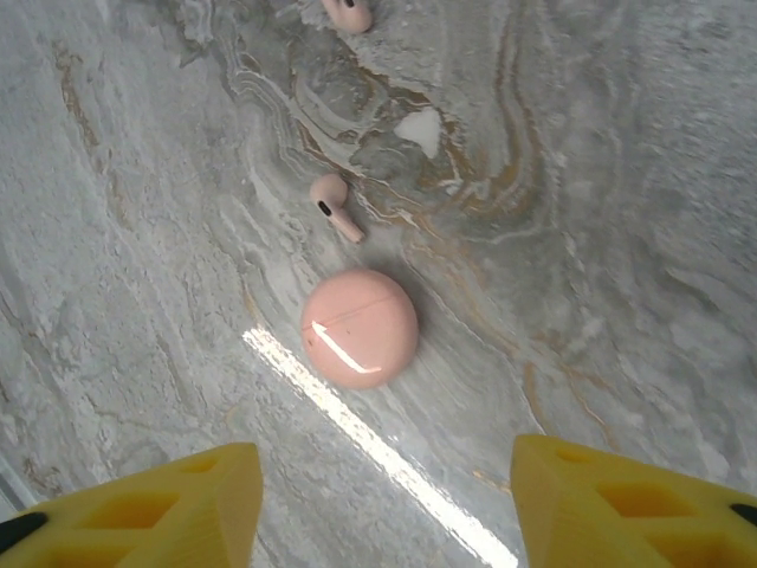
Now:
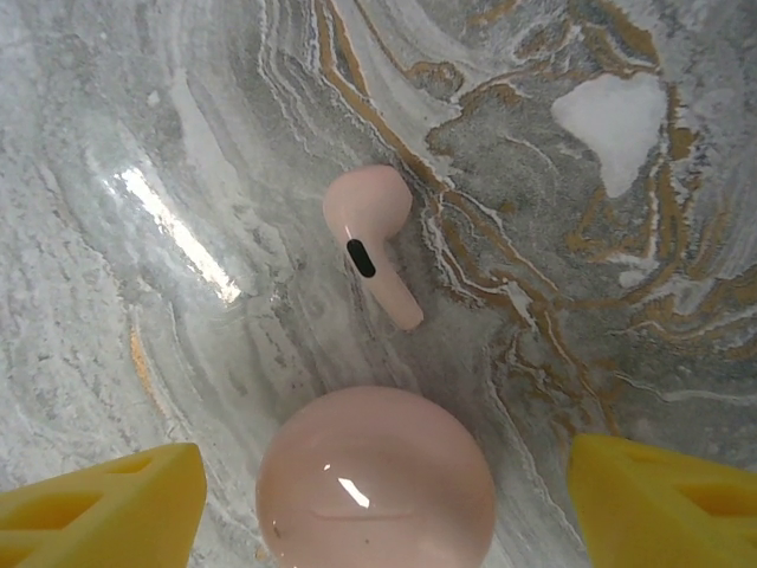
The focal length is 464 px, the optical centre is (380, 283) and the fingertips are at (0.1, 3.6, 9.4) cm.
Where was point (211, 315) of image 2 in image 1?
[276, 268]
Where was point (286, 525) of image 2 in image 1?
[313, 337]
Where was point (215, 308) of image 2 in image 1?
[278, 264]
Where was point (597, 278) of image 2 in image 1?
[437, 195]
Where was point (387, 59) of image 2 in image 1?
[327, 136]
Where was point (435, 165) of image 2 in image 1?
[355, 170]
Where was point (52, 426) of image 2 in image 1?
[212, 351]
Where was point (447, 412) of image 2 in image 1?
[386, 276]
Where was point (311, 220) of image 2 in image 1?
[311, 210]
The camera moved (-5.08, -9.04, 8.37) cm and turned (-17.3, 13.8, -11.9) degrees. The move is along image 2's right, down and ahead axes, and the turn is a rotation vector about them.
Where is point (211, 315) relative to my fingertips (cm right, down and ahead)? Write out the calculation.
Match in image 1: (276, 268)
Lens distortion: small
Corrected for the turn = (276, 268) rotated by (17.3, -13.8, 11.9) degrees = (160, 75)
Shift in y = 75 - 315 = -240 px
Pixels from centre = 75 - 283 = -208 px
Depth = (focal length * move down - pixels from centre * move ahead) / shift = (464 * (-9.04) - (-208) * 8.37) / (-240) = (-4194.56 - (-1740.96)) / (-240) = -2453.6 / (-240) = 10.2 cm
Right of the camera = (x - centre x) * depth / focal length = (211 - 380) * 10.2 / 464 = -3.7 cm
Down from the camera = (y - centre y) * depth / focal length = (315 - 283) * 10.2 / 464 = 0.7 cm
From the fingertips = (right, down, depth) - fingertips = (-3.7, 0.7, 10.2) - (0.1, 3.6, 9.4) = (-3.8, -2.9, 0.8) cm
If I closed now, would that point be between the fingertips? no
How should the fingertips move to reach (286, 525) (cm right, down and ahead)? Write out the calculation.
Match in image 1: (313, 337)
Lens distortion: small
Corrected for the turn = (313, 337) rotated by (17.3, -13.8, 11.9) degrees = (195, 166)
Shift in y = 166 - 525 = -359 px
Pixels from centre = 166 - 283 = -117 px
Depth = (focal length * move down - pixels from centre * move ahead) / shift = (464 * (-9.04) - (-117) * 8.37) / (-359) = (-4194.56 - (-979.29)) / (-359) = -3215.27 / (-359) = 9.0 cm
Right of the camera = (x - centre x) * depth / focal length = (286 - 380) * 9.0 / 464 = -1.8 cm
Down from the camera = (y - centre y) * depth / focal length = (525 - 283) * 9.0 / 464 = 4.7 cm
From the fingertips = (right, down, depth) - fingertips = (-1.8, 4.7, 9.0) - (0.1, 3.6, 9.4) = (-1.9, 1.1, -0.4) cm
If I closed now, would that point be between the fingertips? yes
